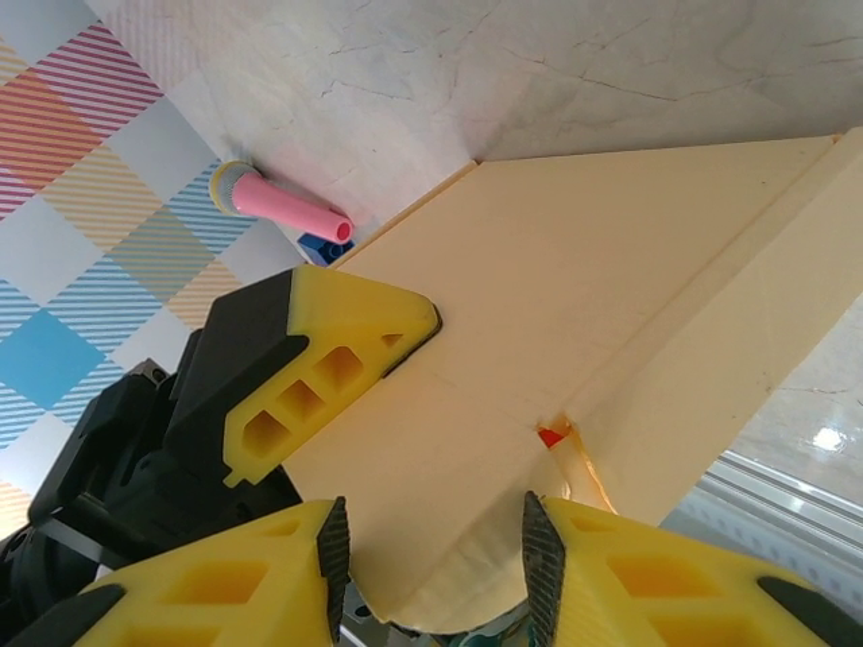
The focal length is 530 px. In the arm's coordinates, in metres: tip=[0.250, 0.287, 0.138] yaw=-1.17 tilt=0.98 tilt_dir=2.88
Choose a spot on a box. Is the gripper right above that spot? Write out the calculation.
Box: pixel (592, 297)
Going straight down, the gripper lands at: (787, 103)
Error right in the image ≈ -0.005 m
Error up in the image ≈ -0.013 m
Image right, in the arm's axes = (cos(yaw), sin(yaw)) = (cos(-1.17), sin(-1.17)) = (0.390, -0.921)
Image up, in the arm's axes = (-sin(yaw), cos(yaw)) = (0.921, 0.390)
Move = error right · image right + error up · image up = -0.005 · (0.390, -0.921) + (-0.013) · (0.921, 0.390) = (-0.014, 0.000) m
Target = tip + move = (0.250, 0.287) + (-0.014, 0.000) = (0.236, 0.287) m
Length of the move = √((-0.014)² + 0.000²) = 0.014 m
Lined up (within 0.02 m)? 0.014 < 0.02, so yes
